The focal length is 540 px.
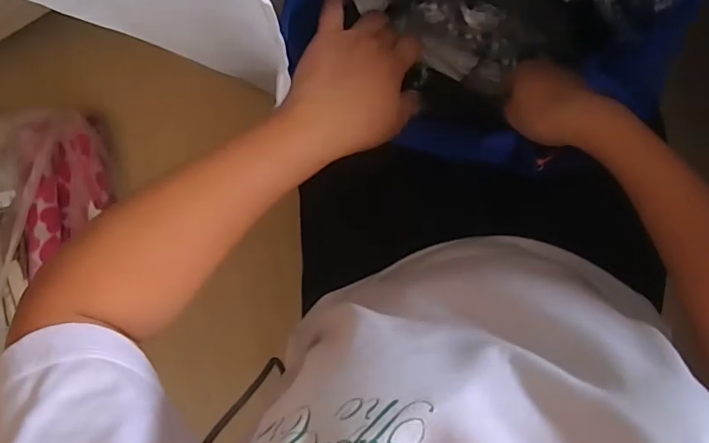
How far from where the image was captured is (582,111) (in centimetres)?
35.7

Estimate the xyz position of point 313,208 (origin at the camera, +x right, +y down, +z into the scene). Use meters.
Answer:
(-0.065, -0.021, 0.846)

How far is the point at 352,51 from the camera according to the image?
38.6 cm

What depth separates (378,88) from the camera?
0.387 m

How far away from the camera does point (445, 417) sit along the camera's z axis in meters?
0.189

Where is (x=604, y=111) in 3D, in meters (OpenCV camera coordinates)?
(0.184, -0.084, 0.354)

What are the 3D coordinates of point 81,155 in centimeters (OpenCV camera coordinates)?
(-37.6, -10.5, 68.2)

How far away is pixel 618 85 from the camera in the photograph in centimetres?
35.9

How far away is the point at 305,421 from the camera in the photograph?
200 mm

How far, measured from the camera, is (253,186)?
336 mm

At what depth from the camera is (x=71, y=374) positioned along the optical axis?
23.0cm

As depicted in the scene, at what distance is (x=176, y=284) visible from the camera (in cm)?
31.2
